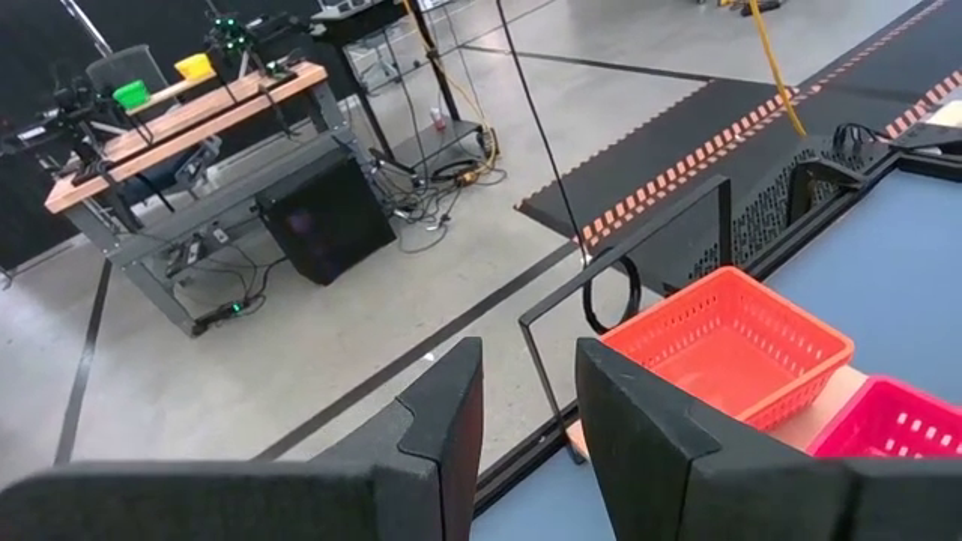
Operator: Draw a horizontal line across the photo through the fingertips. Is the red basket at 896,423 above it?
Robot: no
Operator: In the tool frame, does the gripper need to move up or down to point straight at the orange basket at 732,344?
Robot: down
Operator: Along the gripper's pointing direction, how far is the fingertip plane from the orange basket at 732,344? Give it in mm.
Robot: 254 millimeters
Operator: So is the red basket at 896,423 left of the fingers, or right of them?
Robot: right
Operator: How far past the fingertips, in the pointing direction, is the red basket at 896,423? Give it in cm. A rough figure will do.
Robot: 15 centimeters
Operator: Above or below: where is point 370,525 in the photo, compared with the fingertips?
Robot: below
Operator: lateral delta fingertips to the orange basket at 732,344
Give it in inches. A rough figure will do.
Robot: right: 7 inches
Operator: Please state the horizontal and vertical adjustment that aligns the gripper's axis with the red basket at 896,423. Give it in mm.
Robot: right: 239 millimeters, down: 129 millimeters
